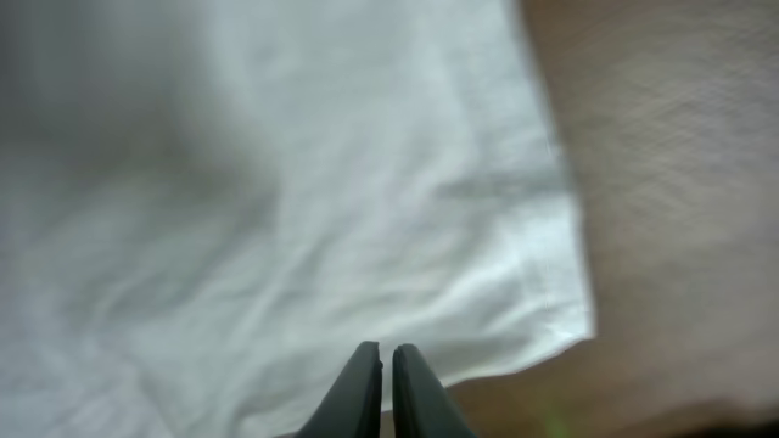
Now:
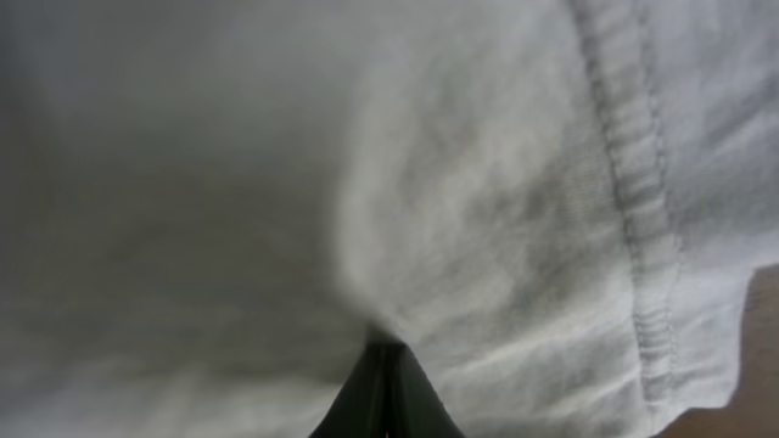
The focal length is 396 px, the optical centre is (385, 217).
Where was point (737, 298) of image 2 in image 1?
[578, 253]
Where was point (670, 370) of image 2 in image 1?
[556, 300]
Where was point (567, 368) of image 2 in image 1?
[493, 300]
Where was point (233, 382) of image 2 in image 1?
[292, 305]
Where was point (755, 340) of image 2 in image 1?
[597, 284]
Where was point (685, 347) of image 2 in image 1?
[558, 286]
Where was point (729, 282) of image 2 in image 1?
[570, 241]
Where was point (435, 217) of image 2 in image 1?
[416, 193]
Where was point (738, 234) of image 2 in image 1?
[560, 208]
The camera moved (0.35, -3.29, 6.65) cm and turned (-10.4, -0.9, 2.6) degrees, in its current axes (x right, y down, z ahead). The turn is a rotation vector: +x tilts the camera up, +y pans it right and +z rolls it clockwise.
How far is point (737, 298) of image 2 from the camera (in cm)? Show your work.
Match in image 1: (578, 253)
Lens distortion: small
Corrected for the turn = (578, 253) rotated by (10.4, 0.9, -2.6) degrees = (586, 172)
Shift in x = 586 - 737 = -151 px
Pixels from centre = 586 - 385 = 201 px
Depth = (focal length * move right - pixels from centre * move ahead) / shift = (396 * 0.35 - 201 * 6.65) / (-151) = (138.6 - 1336.65) / (-151) = -1198.05 / (-151) = 7.9 cm
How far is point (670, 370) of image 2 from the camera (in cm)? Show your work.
Match in image 1: (556, 300)
Lens distortion: small
Corrected for the turn = (556, 300) rotated by (10.4, 0.9, -2.6) degrees = (562, 219)
Shift in y = 219 - 370 = -151 px
Pixels from centre = 219 - 217 = 2 px
Depth = (focal length * move down - pixels from centre * move ahead) / shift = (396 * (-3.29) - 2 * 6.65) / (-151) = (-1302.84 - 13.3) / (-151) = -1316.14 / (-151) = 8.7 cm
